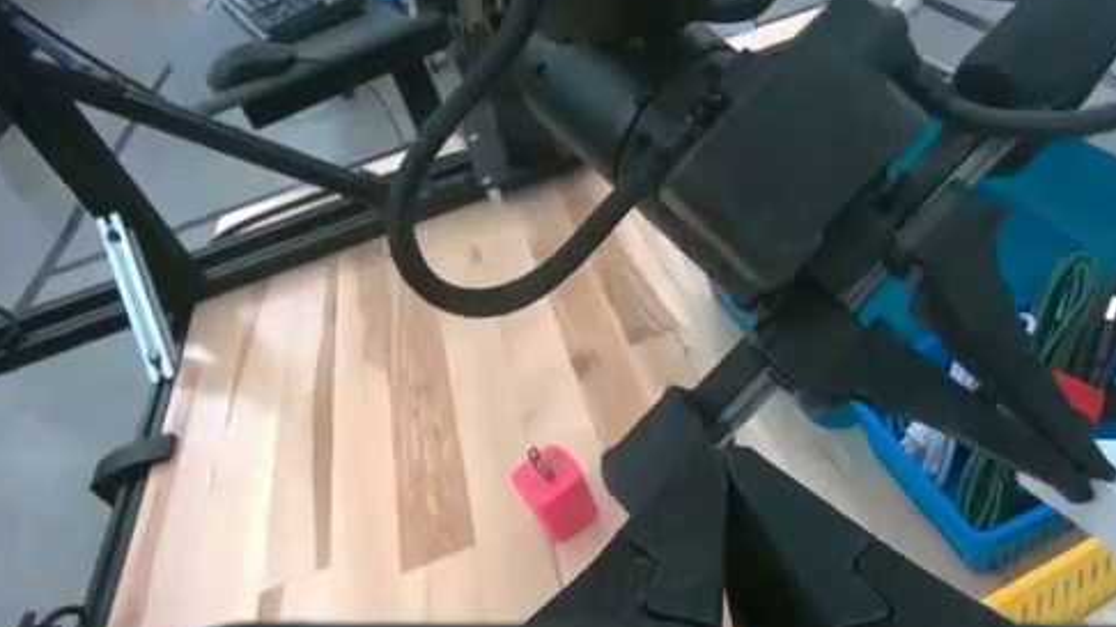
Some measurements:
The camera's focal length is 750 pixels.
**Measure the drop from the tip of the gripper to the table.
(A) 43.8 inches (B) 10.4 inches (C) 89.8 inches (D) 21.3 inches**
B

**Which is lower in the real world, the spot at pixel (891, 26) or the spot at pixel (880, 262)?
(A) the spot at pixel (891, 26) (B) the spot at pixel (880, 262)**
B

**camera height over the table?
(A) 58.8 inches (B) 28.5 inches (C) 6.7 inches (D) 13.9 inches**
D

